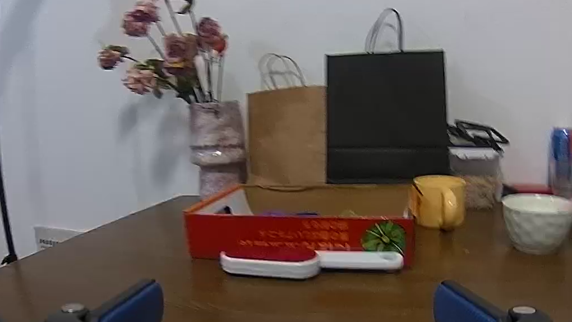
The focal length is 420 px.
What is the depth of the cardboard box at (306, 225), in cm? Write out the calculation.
Physical span ~ 32.4 cm
Edges: (185, 225), (414, 225)
Span in pixels = 414 - 185 = 229 px
Depth = focal length * physical span / span in pixels = 420 * 32.4 / 229 = 59.4 cm
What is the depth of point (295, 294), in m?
0.481
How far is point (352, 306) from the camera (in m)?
0.442
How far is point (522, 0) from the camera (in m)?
0.789
